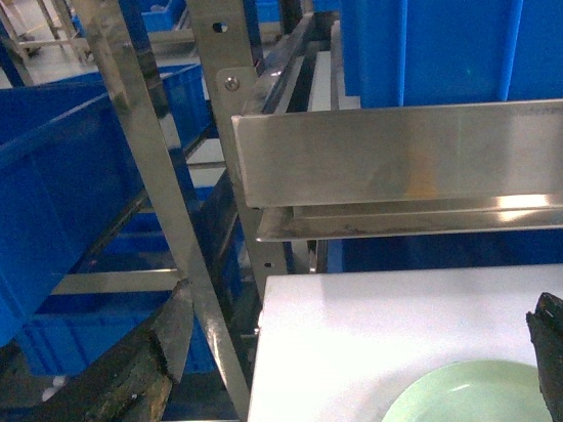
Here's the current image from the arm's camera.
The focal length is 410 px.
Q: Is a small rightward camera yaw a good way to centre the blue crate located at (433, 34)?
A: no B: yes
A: B
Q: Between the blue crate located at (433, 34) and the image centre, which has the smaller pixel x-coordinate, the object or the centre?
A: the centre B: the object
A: A
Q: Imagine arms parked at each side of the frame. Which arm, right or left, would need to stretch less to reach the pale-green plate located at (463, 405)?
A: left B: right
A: B
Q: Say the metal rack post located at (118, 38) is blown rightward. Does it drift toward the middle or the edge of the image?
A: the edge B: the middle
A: B
